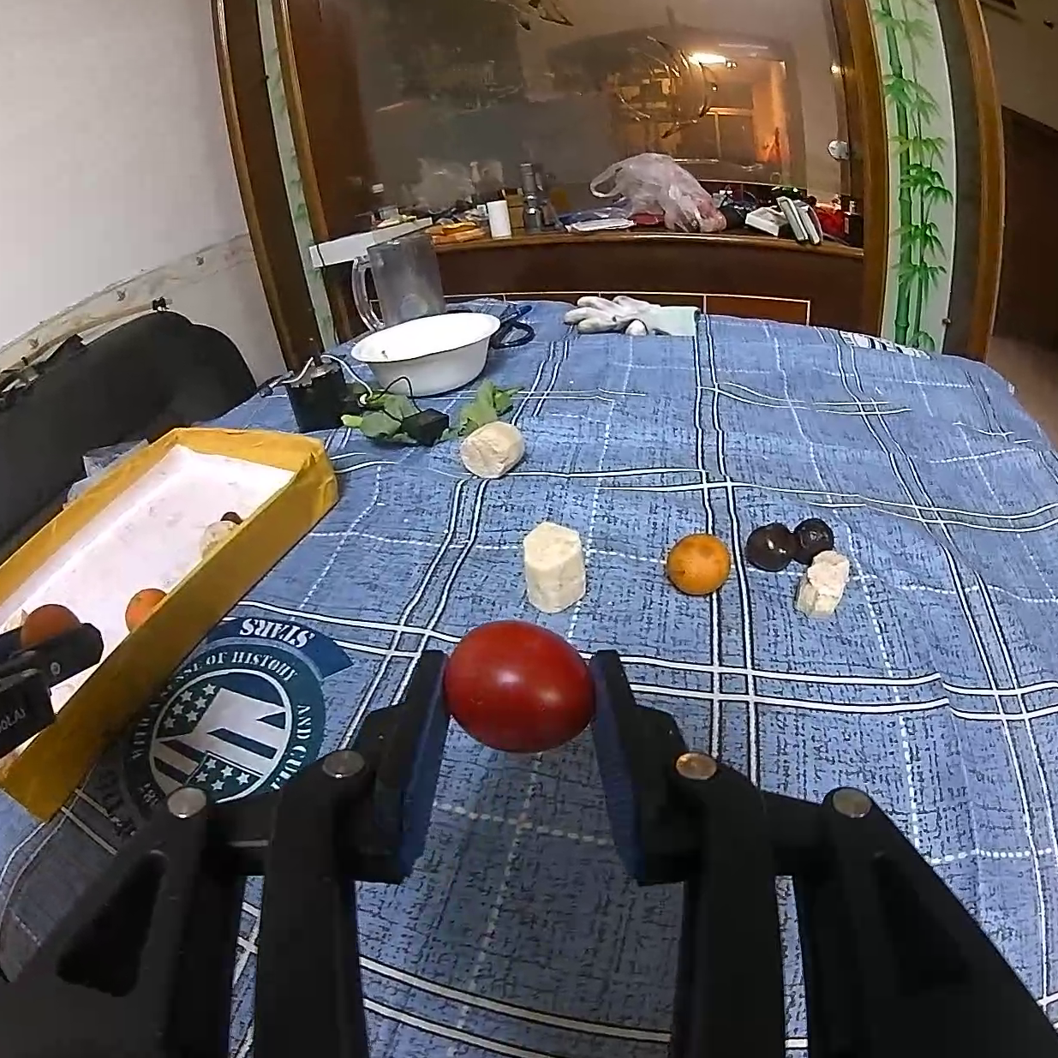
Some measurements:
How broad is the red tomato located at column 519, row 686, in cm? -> Something like 3.0 centimeters.
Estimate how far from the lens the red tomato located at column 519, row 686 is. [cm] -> About 10.1 centimeters.
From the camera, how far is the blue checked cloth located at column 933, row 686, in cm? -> 17.9 centimeters from the camera.
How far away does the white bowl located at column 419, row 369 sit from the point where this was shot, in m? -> 0.456 meters.
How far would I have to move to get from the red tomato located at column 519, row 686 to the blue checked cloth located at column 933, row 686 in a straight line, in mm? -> approx 211 millimeters
